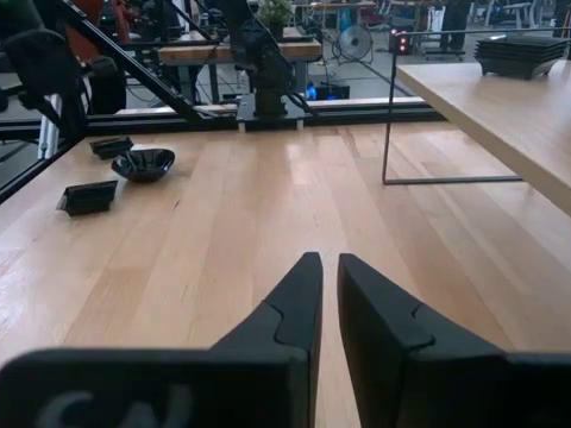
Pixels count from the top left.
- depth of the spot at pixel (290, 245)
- ~40.8 centimetres
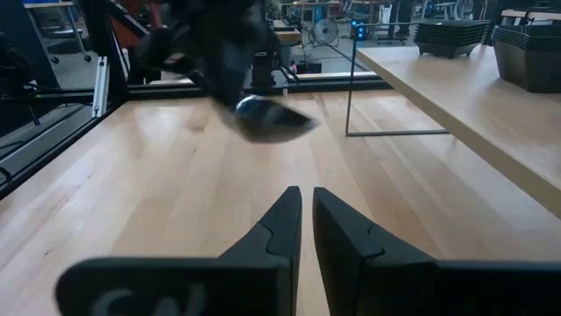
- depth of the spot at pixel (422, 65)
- ~43.0 centimetres
